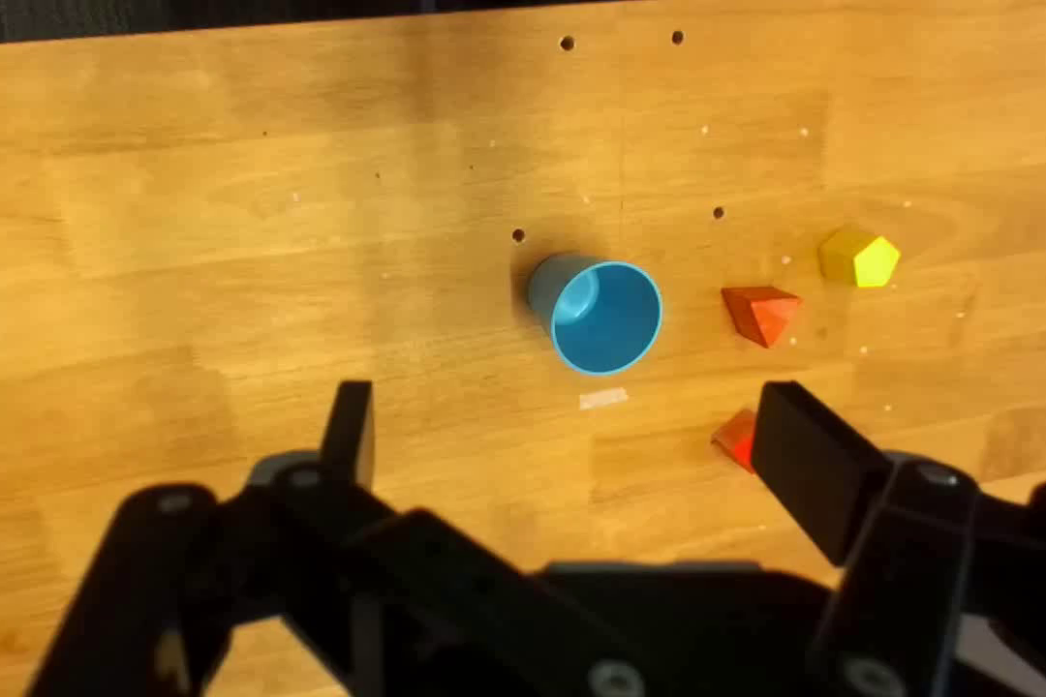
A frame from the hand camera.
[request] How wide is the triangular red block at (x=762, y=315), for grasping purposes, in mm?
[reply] 56 mm
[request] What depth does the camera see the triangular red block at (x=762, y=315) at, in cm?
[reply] 52.7 cm
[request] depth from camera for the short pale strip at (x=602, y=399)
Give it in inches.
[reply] 22.3 in
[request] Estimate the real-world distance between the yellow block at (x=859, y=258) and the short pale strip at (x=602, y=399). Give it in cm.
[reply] 21.6 cm
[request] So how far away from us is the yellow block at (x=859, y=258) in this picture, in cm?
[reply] 53.2 cm
